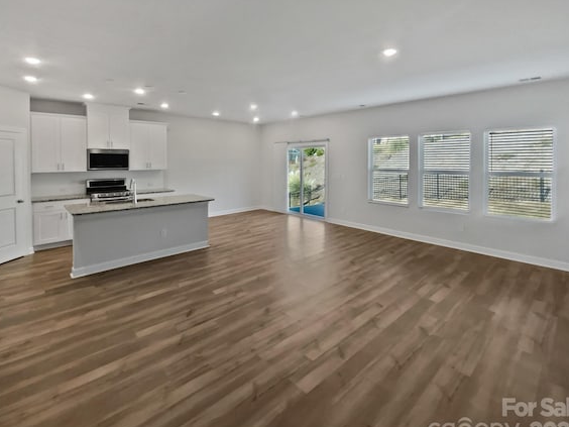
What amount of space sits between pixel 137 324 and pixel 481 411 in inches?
113

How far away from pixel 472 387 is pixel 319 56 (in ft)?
11.4

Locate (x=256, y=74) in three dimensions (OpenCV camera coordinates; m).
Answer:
(-0.38, -1.93, 4.18)

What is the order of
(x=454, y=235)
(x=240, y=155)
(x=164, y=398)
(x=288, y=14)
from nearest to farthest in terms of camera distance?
(x=164, y=398)
(x=288, y=14)
(x=454, y=235)
(x=240, y=155)

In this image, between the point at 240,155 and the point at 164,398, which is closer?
the point at 164,398

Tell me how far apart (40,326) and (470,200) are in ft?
20.7

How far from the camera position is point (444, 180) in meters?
5.70

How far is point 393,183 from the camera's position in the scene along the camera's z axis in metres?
6.50

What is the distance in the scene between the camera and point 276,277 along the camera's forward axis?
4120 millimetres

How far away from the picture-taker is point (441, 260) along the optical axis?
4.85 metres

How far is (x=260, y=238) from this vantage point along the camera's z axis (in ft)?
20.2

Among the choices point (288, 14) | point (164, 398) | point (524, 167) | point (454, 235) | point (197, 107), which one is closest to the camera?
point (164, 398)

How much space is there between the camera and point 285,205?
30.3ft

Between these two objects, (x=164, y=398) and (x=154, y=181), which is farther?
(x=154, y=181)

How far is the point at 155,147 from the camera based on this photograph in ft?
22.9

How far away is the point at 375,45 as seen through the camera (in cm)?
318

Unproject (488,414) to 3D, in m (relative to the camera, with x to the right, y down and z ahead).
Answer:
(1.28, 1.26, 1.88)

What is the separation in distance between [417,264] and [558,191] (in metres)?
2.31

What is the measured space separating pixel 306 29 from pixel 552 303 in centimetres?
397

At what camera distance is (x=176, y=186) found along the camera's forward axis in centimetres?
785

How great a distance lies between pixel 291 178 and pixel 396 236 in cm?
372

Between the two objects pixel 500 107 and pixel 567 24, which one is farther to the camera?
pixel 500 107

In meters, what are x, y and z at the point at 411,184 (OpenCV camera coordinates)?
(2.60, -0.60, 6.17)
